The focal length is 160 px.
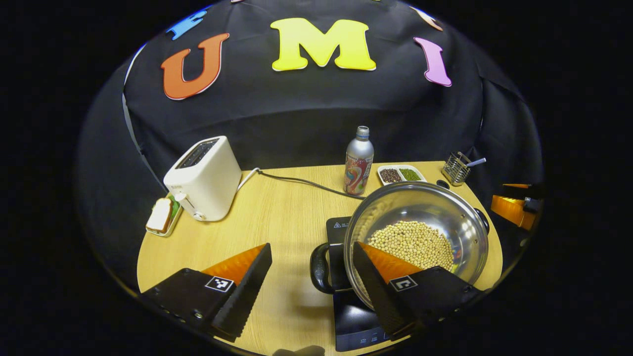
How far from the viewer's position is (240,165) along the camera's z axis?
569mm

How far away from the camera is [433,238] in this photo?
20.8 centimetres

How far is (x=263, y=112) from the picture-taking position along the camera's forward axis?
460 millimetres

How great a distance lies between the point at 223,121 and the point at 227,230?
0.41 m

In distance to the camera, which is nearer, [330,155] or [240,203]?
[240,203]

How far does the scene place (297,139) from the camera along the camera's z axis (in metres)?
0.53

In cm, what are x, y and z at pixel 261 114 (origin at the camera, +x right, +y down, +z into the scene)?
(-17.4, -24.9, 46.3)

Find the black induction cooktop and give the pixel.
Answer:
(354, 321)

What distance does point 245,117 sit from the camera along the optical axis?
45.9 centimetres

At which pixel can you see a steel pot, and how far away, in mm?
(420, 202), 239 mm

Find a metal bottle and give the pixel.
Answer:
[358, 160]

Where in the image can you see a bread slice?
(160,217)

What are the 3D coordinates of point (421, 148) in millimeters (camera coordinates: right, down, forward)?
(499, -172, 605)

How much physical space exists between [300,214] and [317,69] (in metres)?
0.49

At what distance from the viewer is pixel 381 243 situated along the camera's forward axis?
8.69 inches

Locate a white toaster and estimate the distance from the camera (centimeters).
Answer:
[204, 178], 26.8 centimeters

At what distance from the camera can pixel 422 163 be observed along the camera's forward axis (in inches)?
17.85

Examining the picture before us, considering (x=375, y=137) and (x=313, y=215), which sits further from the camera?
(x=375, y=137)

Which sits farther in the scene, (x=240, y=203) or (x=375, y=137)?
(x=375, y=137)

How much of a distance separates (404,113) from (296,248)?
2.061ft

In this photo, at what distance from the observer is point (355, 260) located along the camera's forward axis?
5.16 inches

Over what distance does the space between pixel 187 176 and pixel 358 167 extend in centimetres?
35.4
